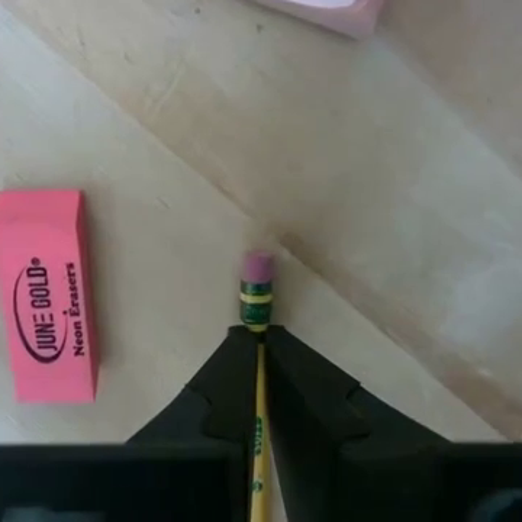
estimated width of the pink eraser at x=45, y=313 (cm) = 2.1
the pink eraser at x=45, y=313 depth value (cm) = 10.5
